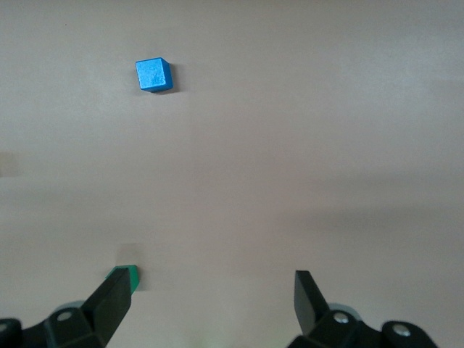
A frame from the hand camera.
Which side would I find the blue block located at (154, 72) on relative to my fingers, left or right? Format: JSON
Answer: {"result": "left"}
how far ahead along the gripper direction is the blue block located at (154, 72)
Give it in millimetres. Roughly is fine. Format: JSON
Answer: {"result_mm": 359}
